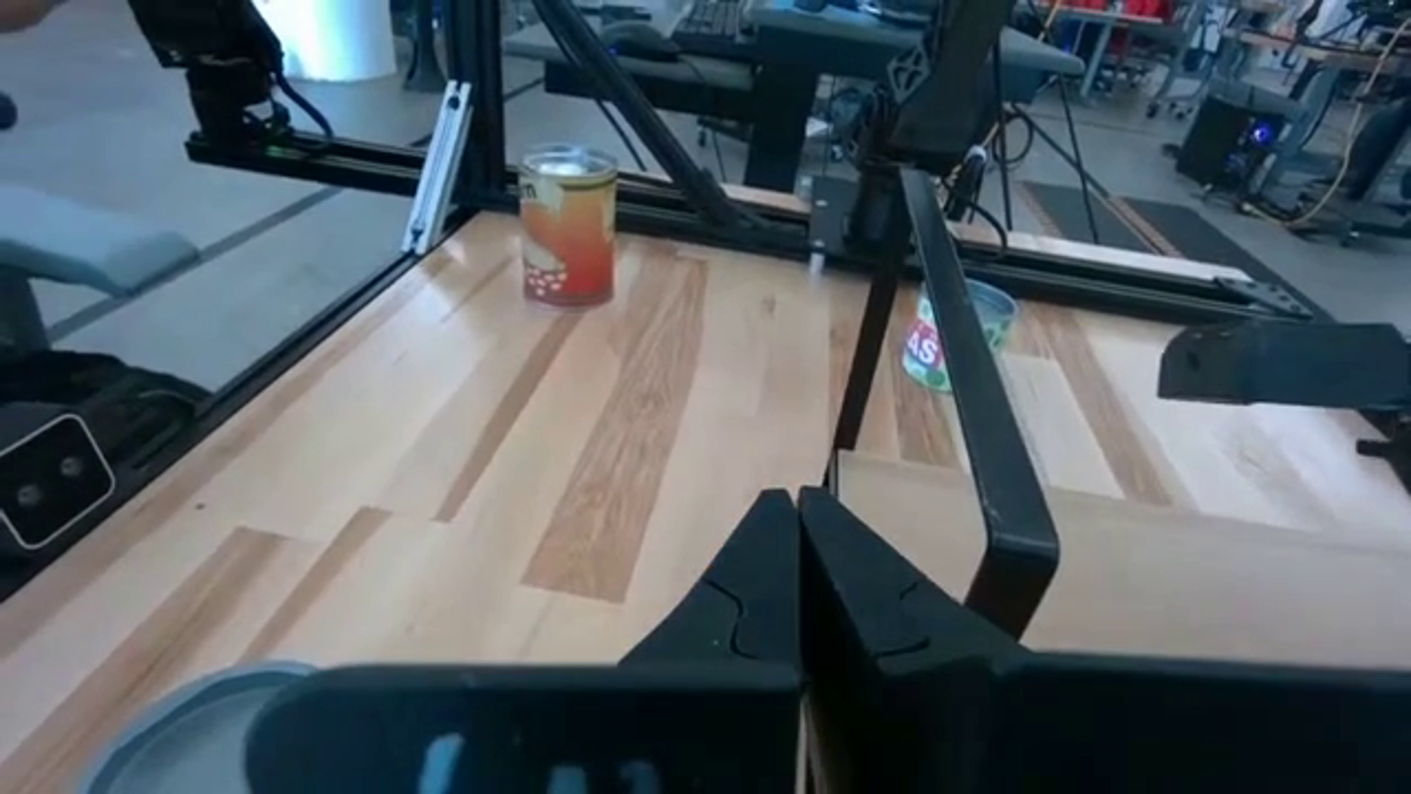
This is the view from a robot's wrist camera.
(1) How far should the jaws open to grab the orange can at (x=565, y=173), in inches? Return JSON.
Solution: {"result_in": 2.5}
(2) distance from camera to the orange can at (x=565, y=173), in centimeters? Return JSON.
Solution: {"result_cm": 47.5}
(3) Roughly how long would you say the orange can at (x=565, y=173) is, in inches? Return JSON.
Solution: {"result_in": 4.4}
